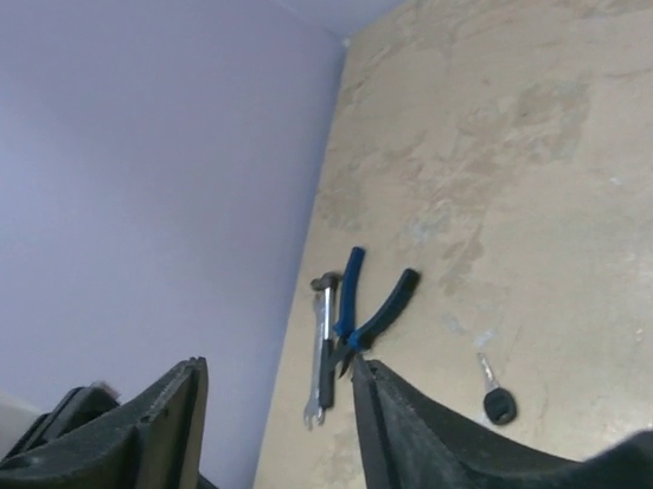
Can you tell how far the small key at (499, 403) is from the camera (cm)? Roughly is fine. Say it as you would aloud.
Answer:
forty-one centimetres
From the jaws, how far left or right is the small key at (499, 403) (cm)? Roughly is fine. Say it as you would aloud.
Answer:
right by eighteen centimetres
